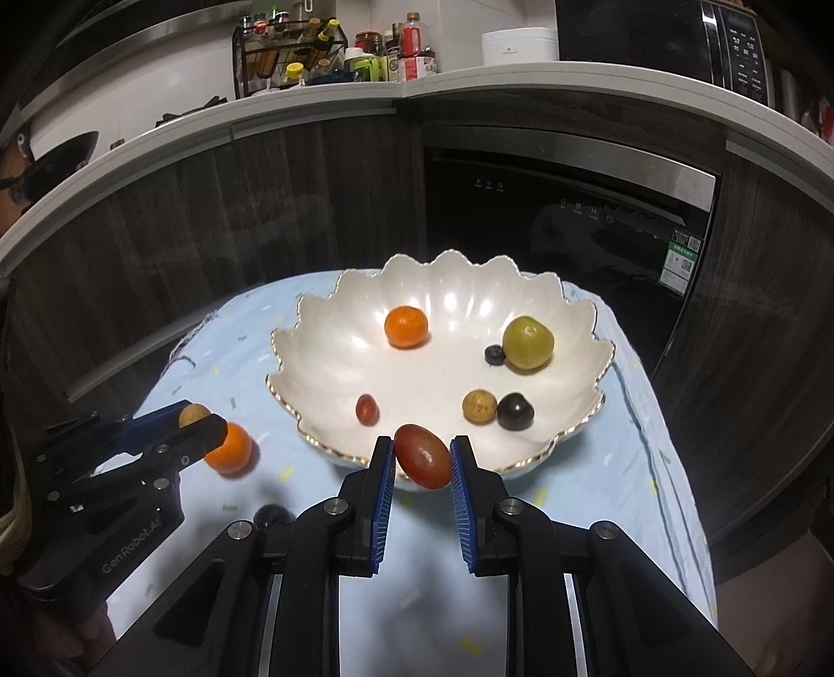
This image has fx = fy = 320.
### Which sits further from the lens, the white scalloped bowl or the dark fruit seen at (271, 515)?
The white scalloped bowl

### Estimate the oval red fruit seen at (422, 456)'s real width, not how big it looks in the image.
1.7 centimetres

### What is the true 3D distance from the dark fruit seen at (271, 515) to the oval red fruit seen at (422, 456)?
14.5 centimetres

